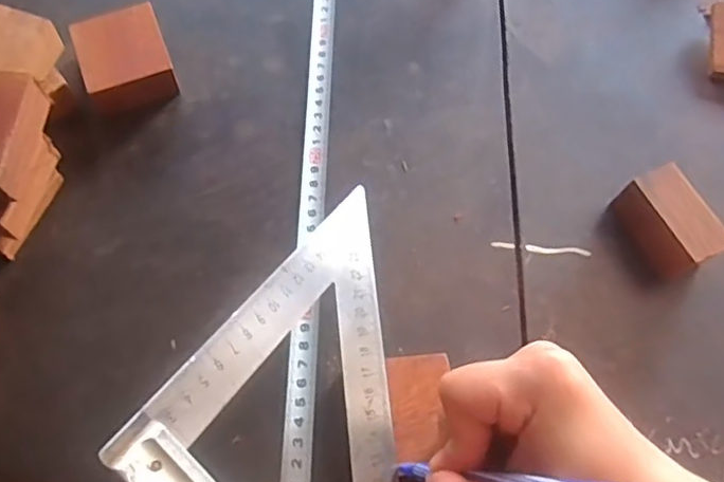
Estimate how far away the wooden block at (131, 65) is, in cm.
42.0
